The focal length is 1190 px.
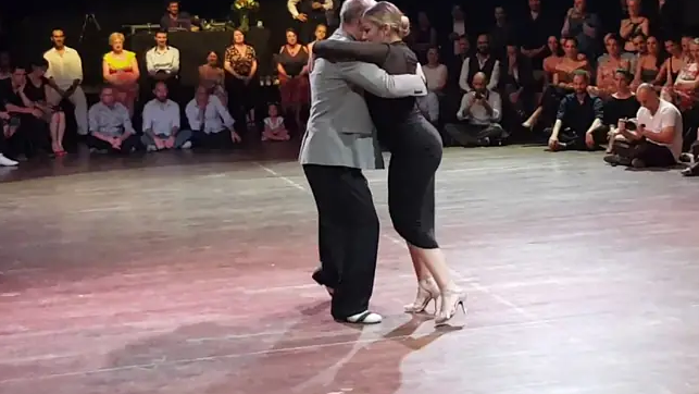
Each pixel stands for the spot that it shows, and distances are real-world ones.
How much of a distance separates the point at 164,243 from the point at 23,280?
98 centimetres

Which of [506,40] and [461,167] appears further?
[506,40]

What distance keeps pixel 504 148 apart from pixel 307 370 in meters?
7.51

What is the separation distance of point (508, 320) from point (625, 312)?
18.3 inches

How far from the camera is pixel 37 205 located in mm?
8300

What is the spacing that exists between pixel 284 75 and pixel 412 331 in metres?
8.78

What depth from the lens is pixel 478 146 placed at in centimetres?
1152

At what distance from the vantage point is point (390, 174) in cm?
442

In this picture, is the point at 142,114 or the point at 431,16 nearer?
the point at 142,114

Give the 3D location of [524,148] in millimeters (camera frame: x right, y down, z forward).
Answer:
(1649, -456, 11107)

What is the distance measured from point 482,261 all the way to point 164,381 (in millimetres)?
2176

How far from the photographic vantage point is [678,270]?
17.3 ft

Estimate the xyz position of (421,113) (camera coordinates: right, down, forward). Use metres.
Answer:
(0.28, -0.32, 4.55)

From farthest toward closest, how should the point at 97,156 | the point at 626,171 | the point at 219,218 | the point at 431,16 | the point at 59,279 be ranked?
the point at 431,16
the point at 97,156
the point at 626,171
the point at 219,218
the point at 59,279

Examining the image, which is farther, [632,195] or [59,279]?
[632,195]

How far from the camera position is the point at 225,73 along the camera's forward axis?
13023 mm

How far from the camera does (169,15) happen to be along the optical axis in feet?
43.9

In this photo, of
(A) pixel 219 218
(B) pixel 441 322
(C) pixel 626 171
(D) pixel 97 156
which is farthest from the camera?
(D) pixel 97 156

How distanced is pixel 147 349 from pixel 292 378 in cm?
71

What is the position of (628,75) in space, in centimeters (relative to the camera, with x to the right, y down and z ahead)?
(264, -115, 1106)

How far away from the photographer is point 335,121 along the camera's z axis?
4425mm

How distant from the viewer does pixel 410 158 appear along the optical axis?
4.39 m

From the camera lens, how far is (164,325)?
15.4 ft
